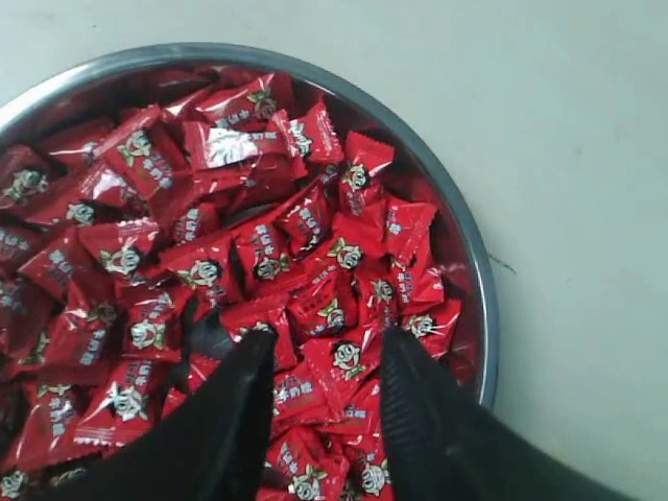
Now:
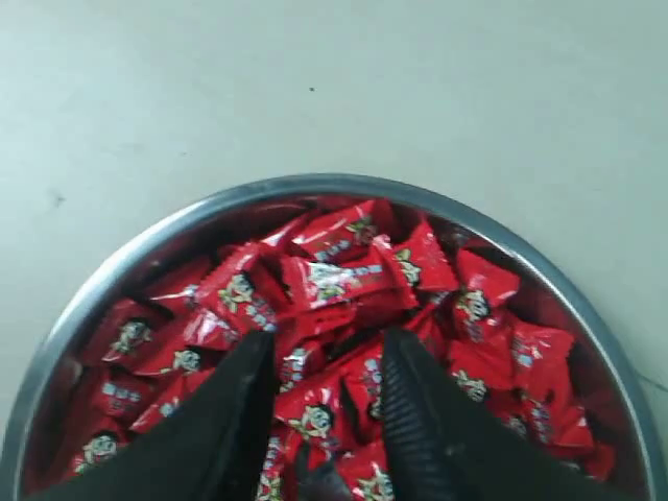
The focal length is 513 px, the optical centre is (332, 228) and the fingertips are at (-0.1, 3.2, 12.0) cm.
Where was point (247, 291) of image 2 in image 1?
[146, 145]
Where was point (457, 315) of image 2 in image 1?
[342, 190]
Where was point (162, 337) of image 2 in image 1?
[56, 190]
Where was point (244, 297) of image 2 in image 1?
[142, 152]
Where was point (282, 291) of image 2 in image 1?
[181, 154]
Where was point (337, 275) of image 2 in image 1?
[235, 138]
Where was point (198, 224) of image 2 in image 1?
[102, 79]
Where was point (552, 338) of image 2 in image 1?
[419, 209]
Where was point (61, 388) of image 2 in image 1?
out of view
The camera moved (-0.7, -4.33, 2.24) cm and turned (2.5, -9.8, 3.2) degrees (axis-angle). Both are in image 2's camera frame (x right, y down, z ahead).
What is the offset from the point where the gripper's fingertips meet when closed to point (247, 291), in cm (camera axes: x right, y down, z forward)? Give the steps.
Same point in image 1: (146, 145)
Lens distortion: small
Without the rotation = (146, 145) rotated by (-2.5, 9.8, -3.2) degrees = (238, 179)
Shift in y = 179 - 291 = -112 px
Pixels from centre = 179 - 228 = -49 px
Depth = (focal length * move down - pixels from centre * move ahead) / shift = (513 * (-4.33) - (-49) * 2.24) / (-112) = (-2221.29 - (-109.76)) / (-112) = -2111.53 / (-112) = 18.9 cm
Right of the camera = (x - centre x) * depth / focal length = (247 - 332) * 18.9 / 513 = -3.1 cm
Down from the camera = (y - centre y) * depth / focal length = (291 - 228) * 18.9 / 513 = 2.3 cm
From the fingertips = (right, down, depth) - fingertips = (-3.1, 2.3, 18.9) - (-0.1, 3.2, 12.0) = (-3.0, -0.9, 6.9) cm
Between the fingers? no
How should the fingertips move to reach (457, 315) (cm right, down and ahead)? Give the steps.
Same point in image 1: (342, 190)
Lens distortion: small
Without the rotation = (342, 190) rotated by (-2.5, 9.8, -3.2) degrees = (429, 209)
Shift in y = 209 - 315 = -106 px
Pixels from centre = 209 - 228 = -19 px
Depth = (focal length * move down - pixels from centre * move ahead) / shift = (513 * (-4.33) - (-19) * 2.24) / (-106) = (-2221.29 - (-42.56)) / (-106) = -2178.73 / (-106) = 20.6 cm
Right of the camera = (x - centre x) * depth / focal length = (457 - 332) * 20.6 / 513 = 5.0 cm
Down from the camera = (y - centre y) * depth / focal length = (315 - 228) * 20.6 / 513 = 3.5 cm
From the fingertips = (right, down, depth) - fingertips = (5.0, 3.5, 20.6) - (-0.1, 3.2, 12.0) = (5.1, 0.3, 8.6) cm
Between the fingers? no
